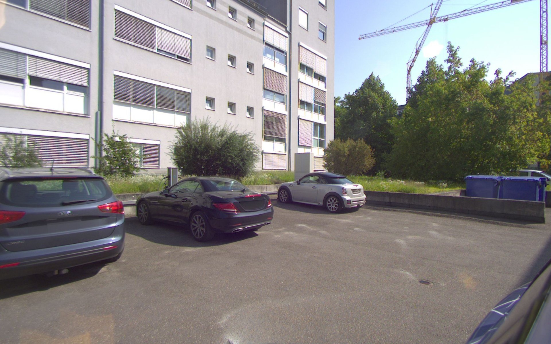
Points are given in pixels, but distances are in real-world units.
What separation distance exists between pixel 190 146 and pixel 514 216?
1144cm

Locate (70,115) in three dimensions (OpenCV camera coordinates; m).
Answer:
(-8.69, -2.19, 12.29)

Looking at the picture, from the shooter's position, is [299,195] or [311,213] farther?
[299,195]

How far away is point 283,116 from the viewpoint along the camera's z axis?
76.4 ft

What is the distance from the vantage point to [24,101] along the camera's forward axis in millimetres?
11300

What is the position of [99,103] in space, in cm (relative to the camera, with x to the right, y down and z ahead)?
(-793, -292, 1314)

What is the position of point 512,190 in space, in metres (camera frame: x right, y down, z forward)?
(10.02, 0.89, 11.86)

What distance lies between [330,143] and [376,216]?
47.4 ft

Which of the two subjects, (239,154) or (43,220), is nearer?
(43,220)

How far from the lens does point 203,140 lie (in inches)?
485

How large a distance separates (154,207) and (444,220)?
26.9 feet

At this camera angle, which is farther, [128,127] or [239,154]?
[128,127]

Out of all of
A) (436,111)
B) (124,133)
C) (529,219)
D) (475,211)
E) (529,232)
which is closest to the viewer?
(529,232)

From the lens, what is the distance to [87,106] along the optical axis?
12915 millimetres

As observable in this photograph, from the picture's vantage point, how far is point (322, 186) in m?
10.5

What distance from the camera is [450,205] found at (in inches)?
377

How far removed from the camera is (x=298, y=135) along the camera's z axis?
24291mm

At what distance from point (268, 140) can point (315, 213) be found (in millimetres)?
12537

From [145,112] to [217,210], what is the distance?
11.4m

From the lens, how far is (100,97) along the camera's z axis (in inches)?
517

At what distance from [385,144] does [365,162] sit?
46.2 ft

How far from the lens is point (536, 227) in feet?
24.4

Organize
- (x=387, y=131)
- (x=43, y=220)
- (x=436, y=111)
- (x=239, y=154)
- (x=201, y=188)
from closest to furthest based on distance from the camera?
1. (x=43, y=220)
2. (x=201, y=188)
3. (x=239, y=154)
4. (x=436, y=111)
5. (x=387, y=131)
